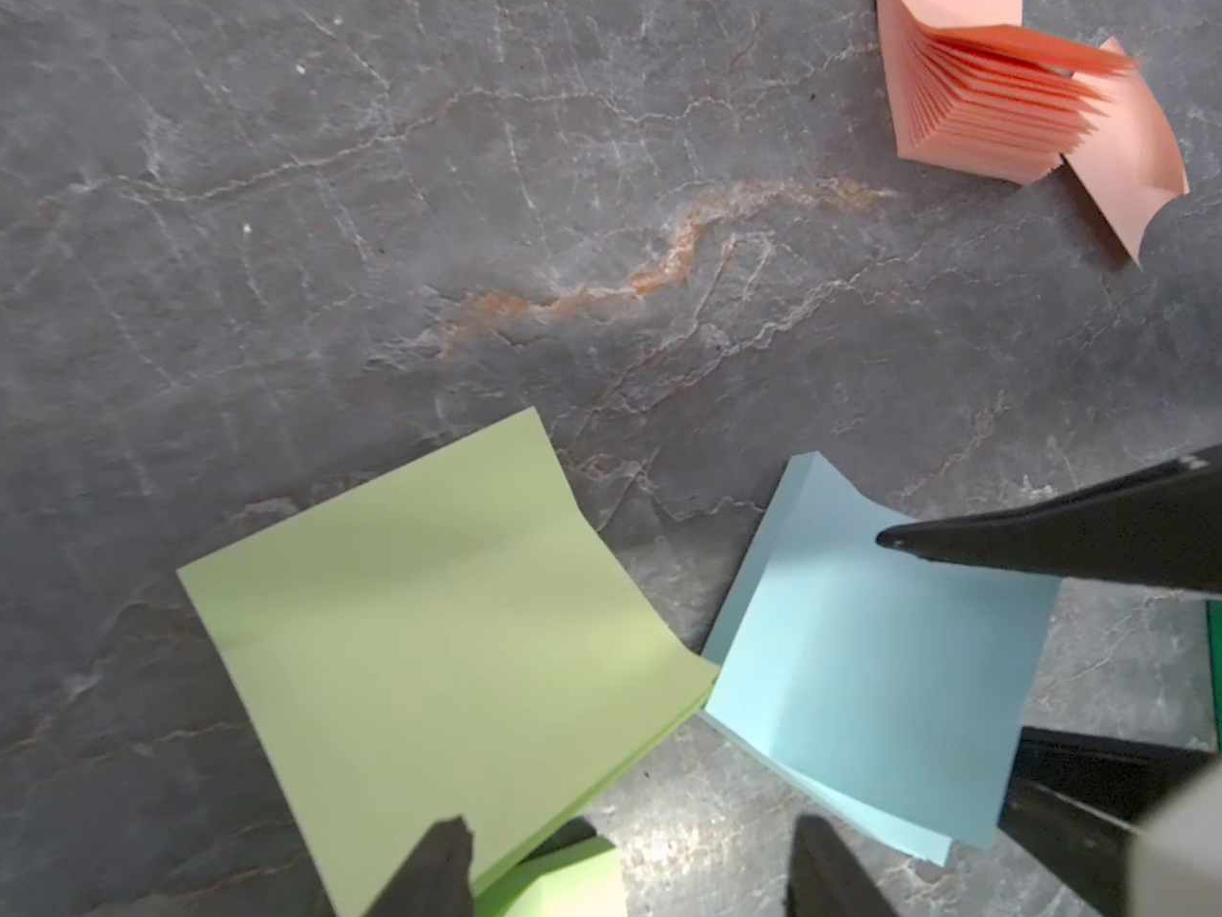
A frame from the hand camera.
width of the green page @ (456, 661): 3.0 inches
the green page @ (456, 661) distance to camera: 5.0 inches
